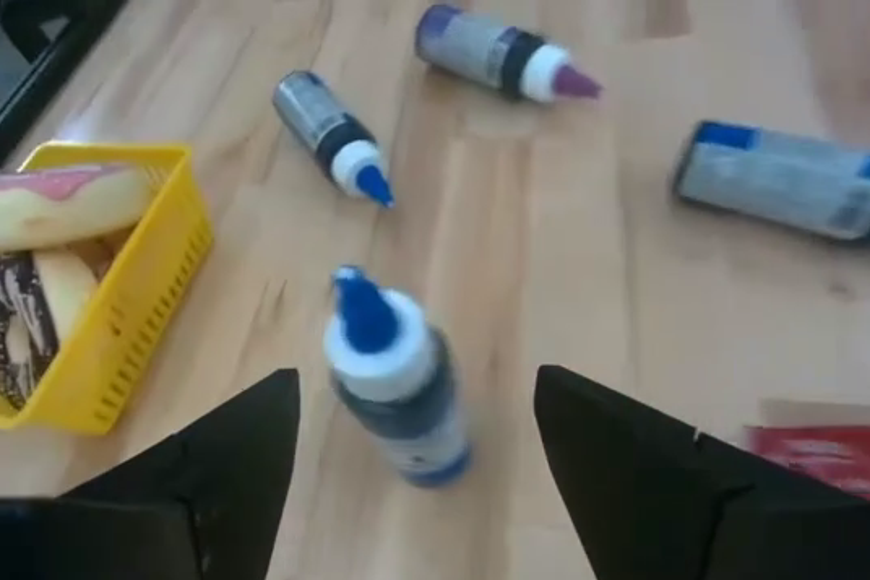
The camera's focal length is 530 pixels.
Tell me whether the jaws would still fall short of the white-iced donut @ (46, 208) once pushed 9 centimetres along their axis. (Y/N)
Y
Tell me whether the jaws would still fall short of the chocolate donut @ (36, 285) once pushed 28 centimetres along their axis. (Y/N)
N
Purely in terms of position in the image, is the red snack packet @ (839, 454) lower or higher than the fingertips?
The red snack packet @ (839, 454) is lower in the image.
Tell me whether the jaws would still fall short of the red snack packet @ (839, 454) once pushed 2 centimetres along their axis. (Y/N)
Y
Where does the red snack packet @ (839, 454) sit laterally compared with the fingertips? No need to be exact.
14 centimetres right, more or less.
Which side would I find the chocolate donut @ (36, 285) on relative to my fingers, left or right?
Left, that's it.
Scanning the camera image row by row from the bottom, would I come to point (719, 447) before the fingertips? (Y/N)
Y.
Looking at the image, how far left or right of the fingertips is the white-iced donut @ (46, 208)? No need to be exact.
Close to 15 centimetres left.
